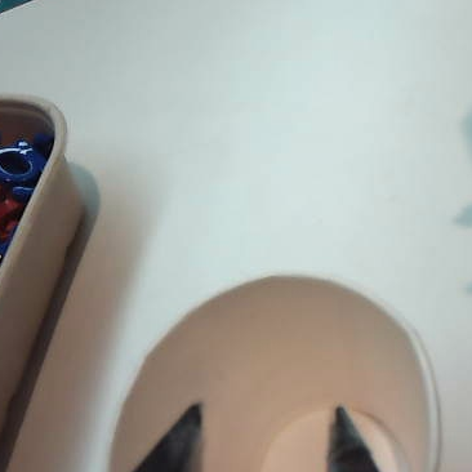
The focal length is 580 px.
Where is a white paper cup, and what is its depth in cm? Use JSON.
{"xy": [279, 350], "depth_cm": 16.5}
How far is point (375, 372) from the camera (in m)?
0.168
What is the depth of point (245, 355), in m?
0.160
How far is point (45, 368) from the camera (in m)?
0.241
